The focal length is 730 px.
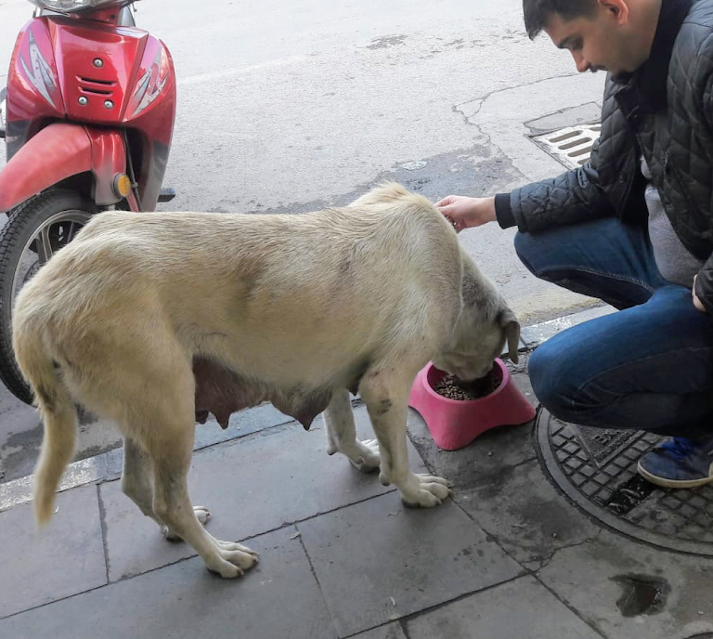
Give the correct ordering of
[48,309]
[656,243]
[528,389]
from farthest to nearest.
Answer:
1. [528,389]
2. [656,243]
3. [48,309]

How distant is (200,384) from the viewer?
8.54 feet

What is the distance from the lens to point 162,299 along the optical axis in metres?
2.32

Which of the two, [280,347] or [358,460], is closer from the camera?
[280,347]

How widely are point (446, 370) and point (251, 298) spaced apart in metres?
1.08

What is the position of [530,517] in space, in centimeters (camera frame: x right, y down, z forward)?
(67, 76, 280)

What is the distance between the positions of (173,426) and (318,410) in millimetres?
650

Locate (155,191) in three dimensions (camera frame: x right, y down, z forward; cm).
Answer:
(-120, -76, 436)

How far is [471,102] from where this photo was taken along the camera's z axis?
6.57 metres

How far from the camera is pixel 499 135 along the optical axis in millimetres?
5910

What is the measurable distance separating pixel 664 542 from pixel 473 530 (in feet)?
2.22

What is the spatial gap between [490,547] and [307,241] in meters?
1.31

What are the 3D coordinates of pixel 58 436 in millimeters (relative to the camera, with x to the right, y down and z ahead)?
(-984, 385, 2420)

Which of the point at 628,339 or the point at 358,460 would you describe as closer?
the point at 628,339

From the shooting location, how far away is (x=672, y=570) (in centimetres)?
251

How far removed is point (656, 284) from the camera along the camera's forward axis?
2.93 meters

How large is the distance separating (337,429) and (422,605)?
80 cm

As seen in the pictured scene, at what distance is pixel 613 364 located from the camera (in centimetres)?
260

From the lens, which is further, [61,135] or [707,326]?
[61,135]

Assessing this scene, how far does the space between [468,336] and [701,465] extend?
1.01 meters

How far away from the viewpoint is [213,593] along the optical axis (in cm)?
269

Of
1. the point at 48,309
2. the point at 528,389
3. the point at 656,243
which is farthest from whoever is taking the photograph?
the point at 528,389

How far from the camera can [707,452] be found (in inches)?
111
